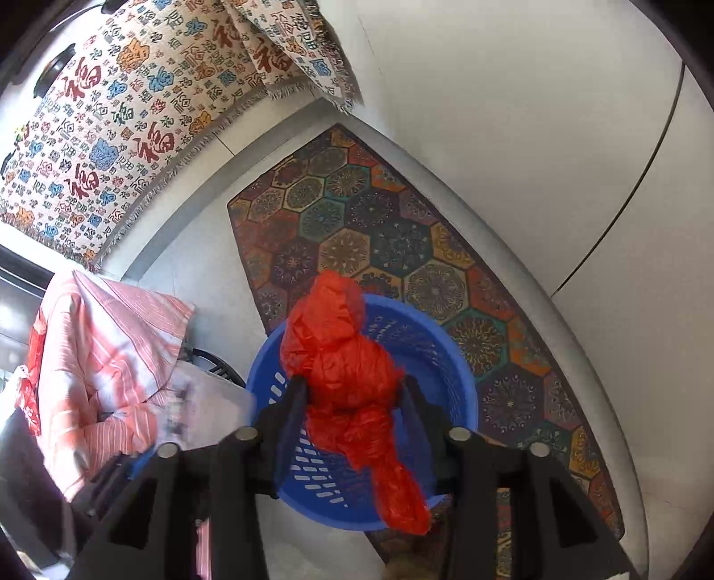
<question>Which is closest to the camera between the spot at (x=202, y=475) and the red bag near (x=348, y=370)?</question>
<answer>The spot at (x=202, y=475)</answer>
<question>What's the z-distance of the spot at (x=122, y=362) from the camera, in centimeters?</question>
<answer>Approximately 32.4 cm</answer>
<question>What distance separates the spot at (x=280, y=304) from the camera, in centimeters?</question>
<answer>Approximately 62.6 cm</answer>
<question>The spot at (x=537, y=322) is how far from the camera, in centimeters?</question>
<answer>Approximately 42.4 cm</answer>
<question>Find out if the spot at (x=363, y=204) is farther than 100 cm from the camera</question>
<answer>No</answer>
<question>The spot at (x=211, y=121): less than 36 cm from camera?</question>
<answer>No</answer>
